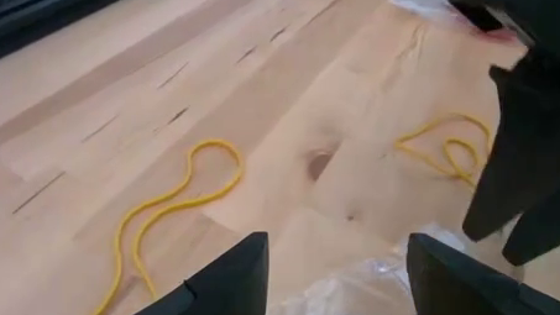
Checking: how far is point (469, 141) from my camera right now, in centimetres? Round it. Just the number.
29
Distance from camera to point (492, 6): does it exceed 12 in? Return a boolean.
False
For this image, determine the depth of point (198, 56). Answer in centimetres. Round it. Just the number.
32
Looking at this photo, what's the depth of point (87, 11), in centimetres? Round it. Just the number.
33
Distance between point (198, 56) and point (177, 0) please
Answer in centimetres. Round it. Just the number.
8
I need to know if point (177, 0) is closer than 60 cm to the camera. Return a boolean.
True
